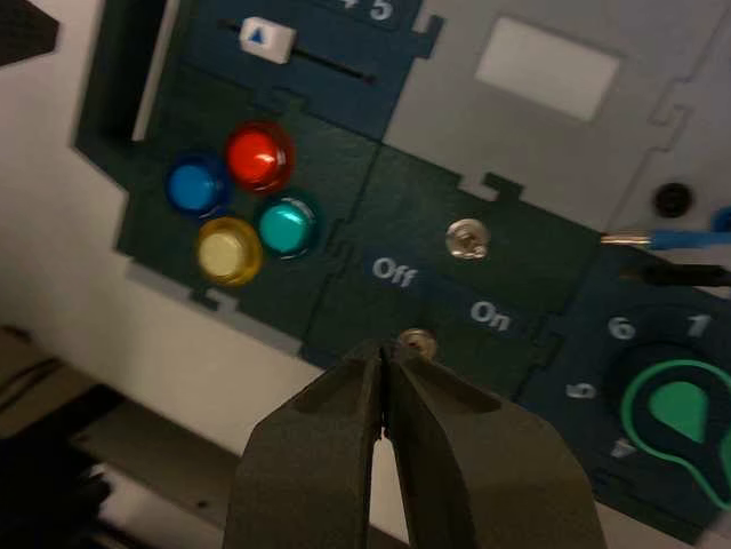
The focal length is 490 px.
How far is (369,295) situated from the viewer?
225mm

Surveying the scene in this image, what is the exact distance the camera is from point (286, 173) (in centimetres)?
21.8

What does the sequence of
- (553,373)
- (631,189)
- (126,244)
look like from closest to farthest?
1. (631,189)
2. (553,373)
3. (126,244)

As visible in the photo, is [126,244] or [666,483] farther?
[126,244]

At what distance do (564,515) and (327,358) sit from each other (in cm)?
17.2

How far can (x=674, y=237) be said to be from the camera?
0.613 ft

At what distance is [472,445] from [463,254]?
141 millimetres

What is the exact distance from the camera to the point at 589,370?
0.212 m

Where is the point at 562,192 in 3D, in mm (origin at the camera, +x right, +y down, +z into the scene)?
(80, -33, 200)

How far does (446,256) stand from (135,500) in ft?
1.441

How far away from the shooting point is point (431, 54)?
0.199 m

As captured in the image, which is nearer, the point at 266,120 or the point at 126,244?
the point at 266,120

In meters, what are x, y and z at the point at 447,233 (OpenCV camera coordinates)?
(0.035, -0.018, 0.213)

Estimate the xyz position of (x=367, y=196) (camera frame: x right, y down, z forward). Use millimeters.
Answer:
(1, -35, 216)

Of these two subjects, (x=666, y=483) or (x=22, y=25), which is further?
(x=666, y=483)

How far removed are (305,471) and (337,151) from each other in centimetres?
16.5

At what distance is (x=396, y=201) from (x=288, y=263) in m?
0.059

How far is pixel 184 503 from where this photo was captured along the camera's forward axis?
0.472 metres

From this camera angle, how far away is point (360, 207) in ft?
0.713

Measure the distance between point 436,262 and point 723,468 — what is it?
5.36 inches

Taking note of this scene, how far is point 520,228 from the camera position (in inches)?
8.13

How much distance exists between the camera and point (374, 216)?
0.217m

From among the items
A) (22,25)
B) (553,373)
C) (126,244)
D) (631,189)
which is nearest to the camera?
(22,25)
